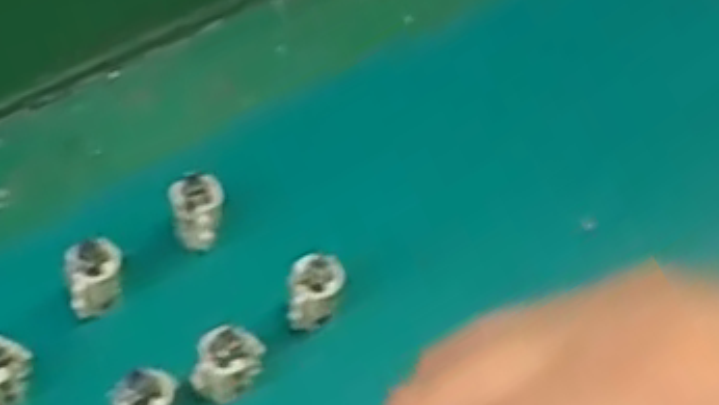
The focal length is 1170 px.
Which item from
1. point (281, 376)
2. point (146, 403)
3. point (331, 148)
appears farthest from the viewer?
point (331, 148)

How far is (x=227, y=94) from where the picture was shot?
414 mm

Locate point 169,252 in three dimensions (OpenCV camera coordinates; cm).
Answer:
(-6.1, 1.6, 37.7)

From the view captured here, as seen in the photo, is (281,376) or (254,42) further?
(254,42)

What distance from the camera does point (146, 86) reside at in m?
0.414

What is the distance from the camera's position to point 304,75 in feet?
1.384

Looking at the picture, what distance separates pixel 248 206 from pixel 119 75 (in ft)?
0.242

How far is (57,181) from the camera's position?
1.274 feet

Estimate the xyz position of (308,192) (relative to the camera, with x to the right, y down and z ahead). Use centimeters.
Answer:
(-1.7, -0.4, 39.7)

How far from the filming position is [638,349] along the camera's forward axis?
0.587ft

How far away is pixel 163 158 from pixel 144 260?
0.126 feet

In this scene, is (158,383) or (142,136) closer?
(158,383)

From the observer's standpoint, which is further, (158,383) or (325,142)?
(325,142)

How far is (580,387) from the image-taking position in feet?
0.592

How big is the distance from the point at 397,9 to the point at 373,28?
14 mm

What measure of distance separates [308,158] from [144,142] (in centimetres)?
5.6

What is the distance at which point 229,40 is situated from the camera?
43.1 centimetres

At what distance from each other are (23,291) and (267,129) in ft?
0.318

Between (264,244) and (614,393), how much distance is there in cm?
21.8

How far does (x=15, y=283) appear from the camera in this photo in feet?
1.214

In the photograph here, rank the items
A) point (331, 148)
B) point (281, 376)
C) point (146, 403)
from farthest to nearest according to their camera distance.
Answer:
point (331, 148), point (281, 376), point (146, 403)

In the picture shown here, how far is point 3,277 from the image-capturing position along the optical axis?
0.370 metres

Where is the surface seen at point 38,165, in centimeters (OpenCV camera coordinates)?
(-10.6, -1.3, 39.2)
